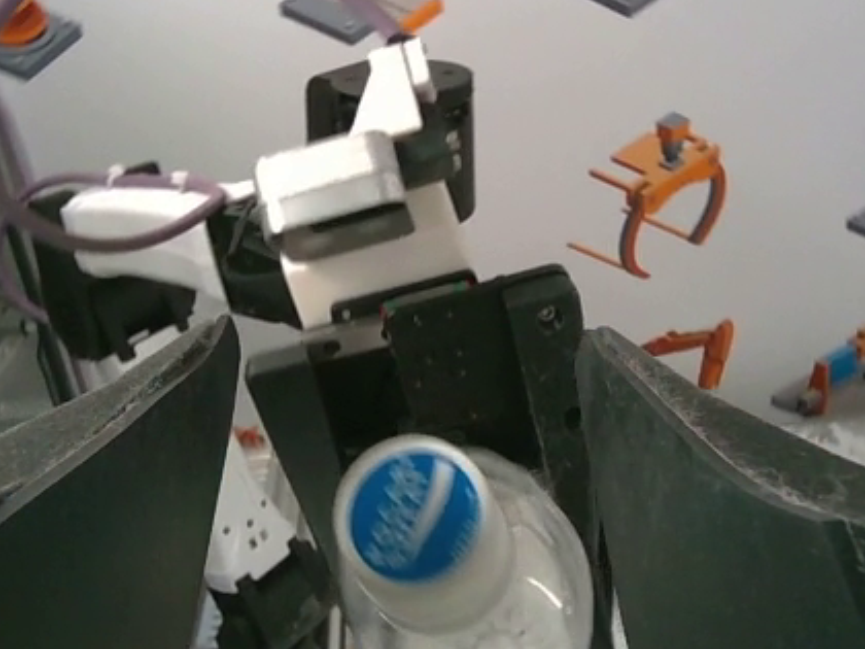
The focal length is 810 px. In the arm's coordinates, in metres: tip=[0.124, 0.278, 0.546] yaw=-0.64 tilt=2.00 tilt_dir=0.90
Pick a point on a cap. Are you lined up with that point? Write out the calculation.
Cap: at (410, 514)
Spot straight below the gripper: (413, 427)
Gap right in the image ≈ -0.001 m
Gap up in the image ≈ -0.015 m
Image right, in the arm's axes = (cos(yaw), sin(yaw)) = (cos(-0.64), sin(-0.64)) = (0.802, -0.597)
Image up, in the arm's axes = (-sin(yaw), cos(yaw)) = (0.597, 0.802)
Move = gap right * image right + gap up * image up = -0.001 * (0.802, -0.597) + (-0.015) * (0.597, 0.802) = (-0.010, -0.011) m
Target = tip + move = (0.124, 0.278) + (-0.010, -0.011) = (0.114, 0.267) m
Length of the move = sqrt((-0.010)^2 + (-0.011)^2) = 0.015 m
Lined up (within 0.02 m)? 0.015 < 0.02, so yes
